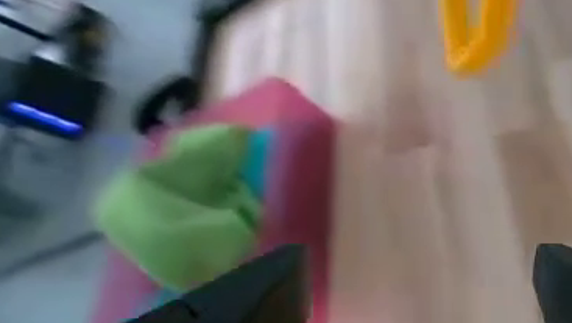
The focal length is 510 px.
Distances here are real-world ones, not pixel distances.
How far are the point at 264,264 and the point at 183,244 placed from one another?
0.310 meters

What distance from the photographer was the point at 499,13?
21.0cm

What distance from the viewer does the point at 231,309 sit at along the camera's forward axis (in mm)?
74

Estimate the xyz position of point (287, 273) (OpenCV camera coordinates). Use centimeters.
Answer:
(0.1, 2.1, 9.4)

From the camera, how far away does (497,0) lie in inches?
8.20

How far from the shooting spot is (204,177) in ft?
1.403

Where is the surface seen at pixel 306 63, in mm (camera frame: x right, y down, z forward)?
(25, -111, 586)

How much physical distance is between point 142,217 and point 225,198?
0.066 meters

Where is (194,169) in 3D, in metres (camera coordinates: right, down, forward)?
(-0.072, 0.007, 0.427)

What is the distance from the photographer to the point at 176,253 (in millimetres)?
388

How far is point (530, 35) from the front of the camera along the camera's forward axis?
395 mm

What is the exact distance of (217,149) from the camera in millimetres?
435

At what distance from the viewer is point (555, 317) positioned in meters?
0.091

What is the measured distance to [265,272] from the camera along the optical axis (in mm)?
88
